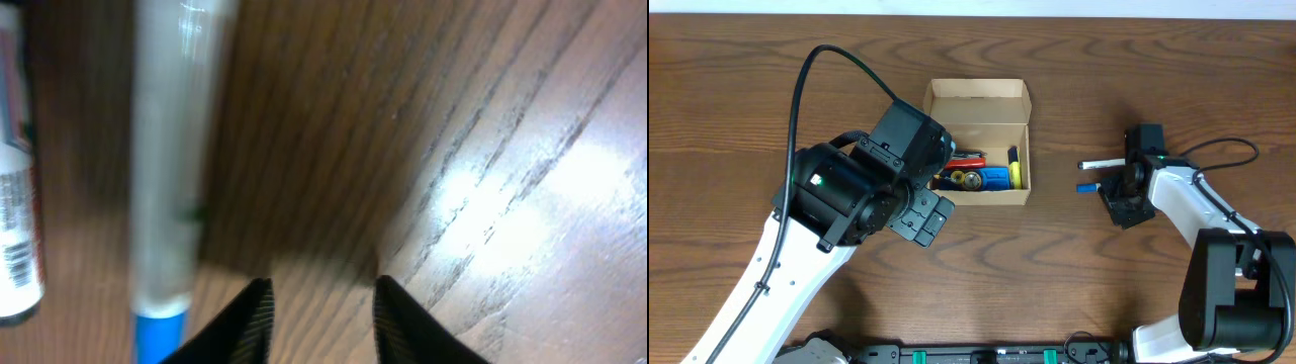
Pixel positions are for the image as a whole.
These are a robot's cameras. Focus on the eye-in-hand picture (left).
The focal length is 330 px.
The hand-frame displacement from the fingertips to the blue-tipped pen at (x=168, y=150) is 1.7 inches left, 1.6 inches up and 0.6 inches forward.
